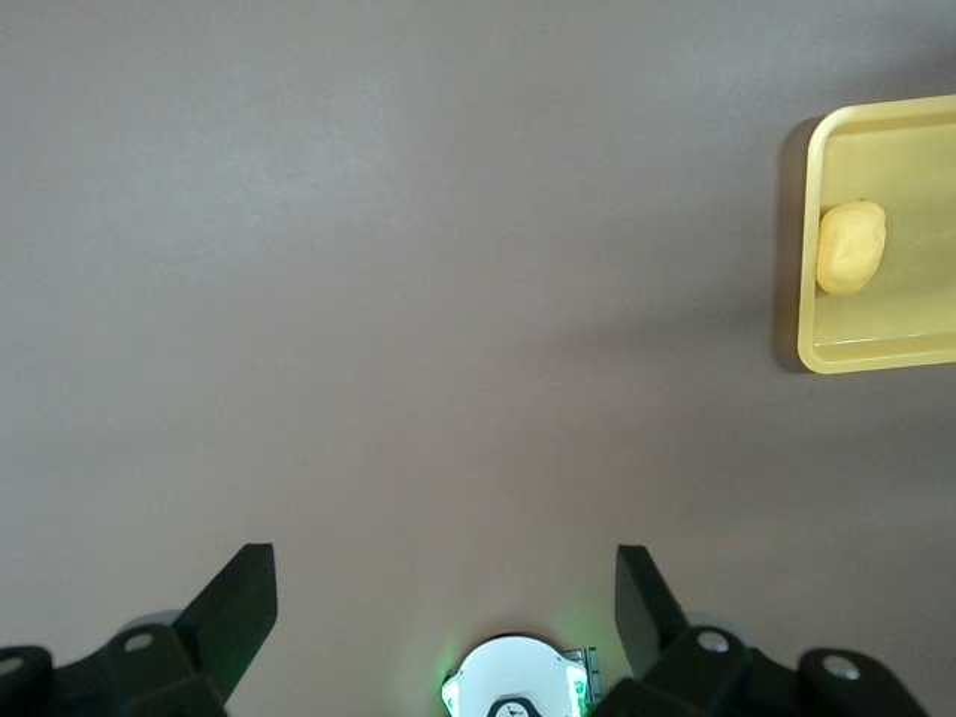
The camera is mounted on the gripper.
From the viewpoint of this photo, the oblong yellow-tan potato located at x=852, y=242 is 0.556 m away.
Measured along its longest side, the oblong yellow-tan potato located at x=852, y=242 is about 0.090 m.
